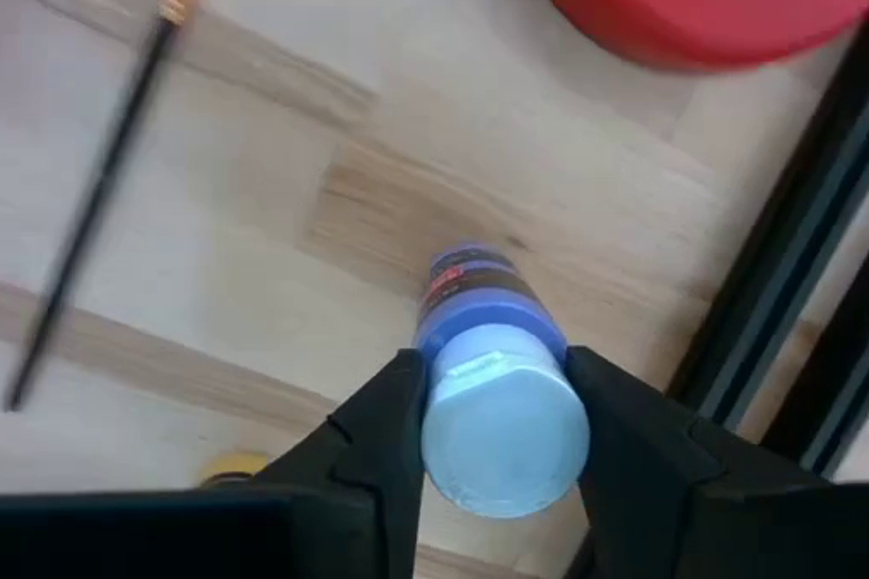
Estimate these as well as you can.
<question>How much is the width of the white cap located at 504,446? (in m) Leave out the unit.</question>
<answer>0.025</answer>
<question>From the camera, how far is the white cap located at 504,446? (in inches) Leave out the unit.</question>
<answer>3.4</answer>
